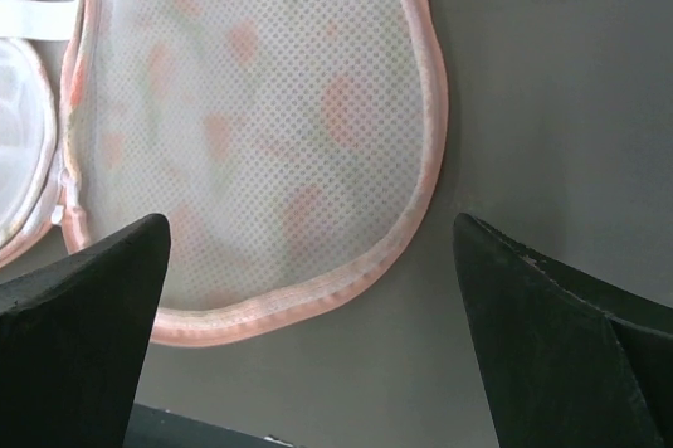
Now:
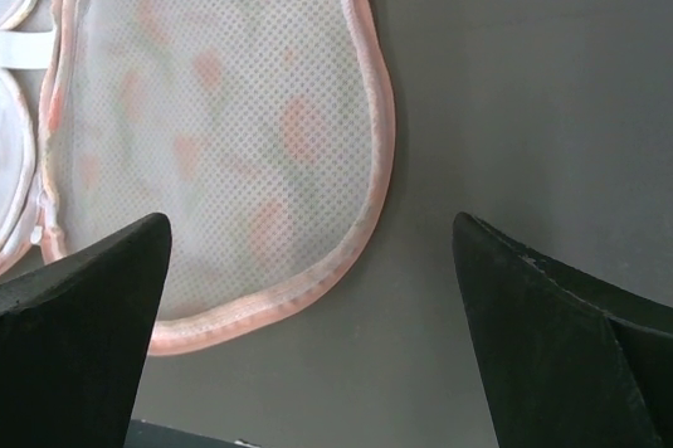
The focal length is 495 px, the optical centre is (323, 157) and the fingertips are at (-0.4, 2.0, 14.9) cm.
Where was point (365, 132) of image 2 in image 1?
[415, 115]
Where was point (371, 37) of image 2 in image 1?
[424, 11]
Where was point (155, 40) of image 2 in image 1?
[185, 12]
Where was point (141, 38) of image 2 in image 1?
[170, 9]
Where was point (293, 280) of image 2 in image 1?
[335, 272]
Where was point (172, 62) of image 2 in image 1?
[204, 35]
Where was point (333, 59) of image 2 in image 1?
[382, 35]
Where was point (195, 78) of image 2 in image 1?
[229, 53]
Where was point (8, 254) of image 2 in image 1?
[28, 234]
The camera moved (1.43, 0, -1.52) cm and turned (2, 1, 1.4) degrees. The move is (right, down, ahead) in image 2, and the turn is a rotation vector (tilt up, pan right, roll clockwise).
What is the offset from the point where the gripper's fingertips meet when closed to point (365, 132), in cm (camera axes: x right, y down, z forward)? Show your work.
Same point in image 1: (415, 115)
Lens distortion: small
With the camera's turn undone = (415, 115) rotated by (-2, -1, -1.4) degrees = (405, 130)
Shift in x = 405 - 365 = 40 px
Pixels from centre = 405 - 323 = 82 px
Depth = (focal length * move right - pixels from centre * move ahead) / shift = (495 * 1.43 - 82 * (-1.52)) / 40 = (707.85 - (-124.64)) / 40 = 832.49 / 40 = 20.8 cm
Right of the camera = (x - centre x) * depth / focal length = (365 - 323) * 20.8 / 495 = 1.8 cm
Down from the camera = (y - centre y) * depth / focal length = (132 - 157) * 20.8 / 495 = -1.1 cm
Offset = (right, down, depth) - fingertips = (1.8, -1.1, 20.8) - (-0.4, 2.0, 14.9) = (2.2, -3.1, 5.9) cm
Between the fingers? no
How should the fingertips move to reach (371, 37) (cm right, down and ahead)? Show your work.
Same point in image 1: (424, 11)
Lens distortion: small
With the camera's turn undone = (424, 11) rotated by (-2, -1, -1.4) degrees = (411, 28)
Shift in x = 411 - 371 = 40 px
Pixels from centre = 411 - 323 = 88 px
Depth = (focal length * move right - pixels from centre * move ahead) / shift = (495 * 1.43 - 88 * (-1.52)) / 40 = (707.85 - (-133.76)) / 40 = 841.61 / 40 = 21.0 cm
Right of the camera = (x - centre x) * depth / focal length = (371 - 323) * 21.0 / 495 = 2.0 cm
Down from the camera = (y - centre y) * depth / focal length = (37 - 157) * 21.0 / 495 = -5.1 cm
Offset = (right, down, depth) - fingertips = (2.0, -5.1, 21.0) - (-0.4, 2.0, 14.9) = (2.4, -7.1, 6.1) cm
Between the fingers? no
